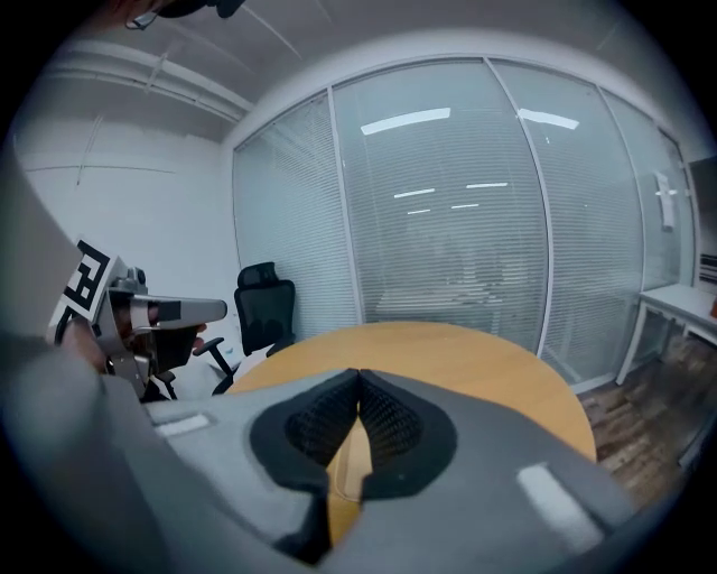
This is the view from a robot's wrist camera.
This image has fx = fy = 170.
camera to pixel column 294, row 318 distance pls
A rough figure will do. 124 cm
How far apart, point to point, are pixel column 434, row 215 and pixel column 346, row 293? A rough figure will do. 67 cm
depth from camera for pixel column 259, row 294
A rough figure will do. 112 cm
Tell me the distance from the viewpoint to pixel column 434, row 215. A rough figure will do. 79 cm
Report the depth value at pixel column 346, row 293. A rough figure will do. 105 cm
